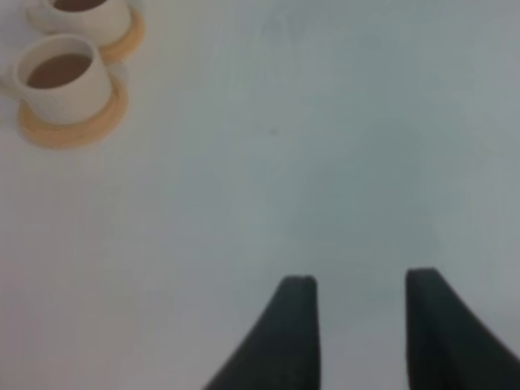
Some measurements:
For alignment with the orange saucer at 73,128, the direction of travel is left.
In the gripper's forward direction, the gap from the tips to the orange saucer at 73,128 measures 13 inches.
